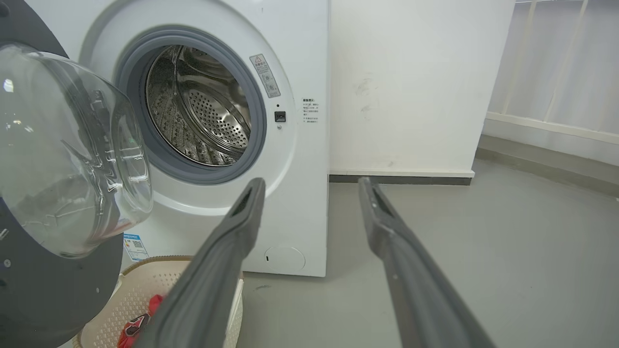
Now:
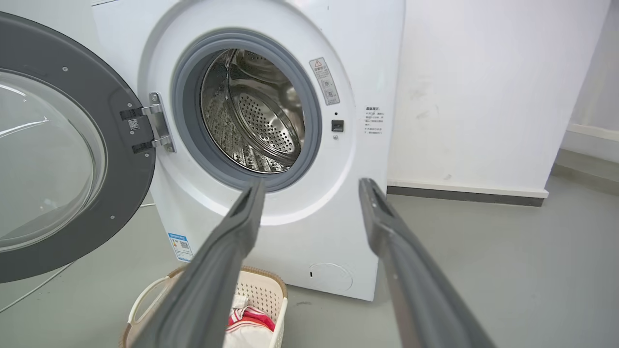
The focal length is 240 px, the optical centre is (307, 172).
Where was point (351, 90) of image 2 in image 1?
[289, 84]
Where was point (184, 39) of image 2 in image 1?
[126, 35]
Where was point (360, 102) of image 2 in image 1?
[297, 95]
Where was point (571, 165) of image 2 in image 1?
[492, 148]
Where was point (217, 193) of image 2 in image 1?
[170, 188]
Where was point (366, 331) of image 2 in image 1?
[320, 304]
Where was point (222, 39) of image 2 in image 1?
[164, 36]
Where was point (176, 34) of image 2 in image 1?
[117, 30]
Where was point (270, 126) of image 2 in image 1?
[222, 122]
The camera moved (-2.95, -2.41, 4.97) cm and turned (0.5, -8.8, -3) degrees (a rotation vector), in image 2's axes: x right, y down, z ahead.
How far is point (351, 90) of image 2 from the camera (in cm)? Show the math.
In image 1: (289, 84)
Lens distortion: small
Without the rotation = (289, 84) rotated by (-0.5, 8.8, 3) degrees = (330, 86)
Parallax in x = 330 − 351 = -21 px
Pixels from centre = 330 − 307 = 23 px
Depth = (focal length × move right − pixels from centre × move ahead) / parallax = (240 × (-2.95) − 23 × 4.97) / (-21) = (-708 − 114.31) / (-21) = -822.31 / (-21) = 39.2 cm
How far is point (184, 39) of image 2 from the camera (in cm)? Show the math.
In image 1: (126, 35)
Lens distortion: small
Without the rotation = (126, 35) rotated by (-0.5, 8.8, 3) degrees = (185, 43)
Parallax in y = 43 − 39 = 4 px, too small to triangulate
Estimated depth ≈ 45.8 cm
